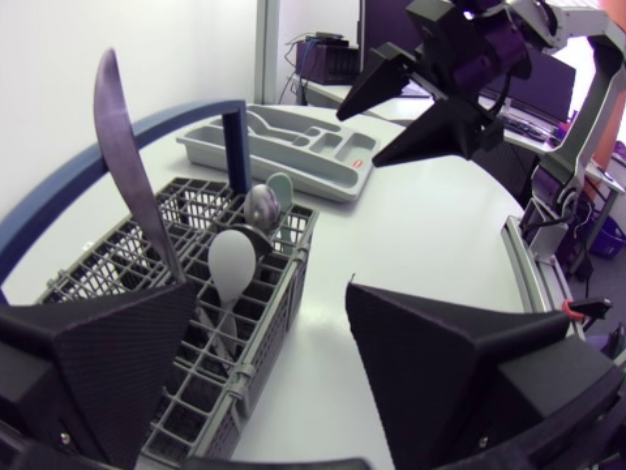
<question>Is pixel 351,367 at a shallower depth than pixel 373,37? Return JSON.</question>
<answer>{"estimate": true}</answer>
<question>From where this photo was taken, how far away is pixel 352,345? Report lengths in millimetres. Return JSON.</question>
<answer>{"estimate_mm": 284}</answer>
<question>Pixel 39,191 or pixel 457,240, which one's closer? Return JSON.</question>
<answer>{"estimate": "pixel 39,191"}</answer>
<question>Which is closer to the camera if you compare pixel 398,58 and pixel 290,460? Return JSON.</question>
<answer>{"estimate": "pixel 290,460"}</answer>
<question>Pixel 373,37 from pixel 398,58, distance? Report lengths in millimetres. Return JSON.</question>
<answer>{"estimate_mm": 1060}</answer>
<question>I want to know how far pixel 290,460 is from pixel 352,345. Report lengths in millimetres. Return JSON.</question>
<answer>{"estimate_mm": 131}</answer>
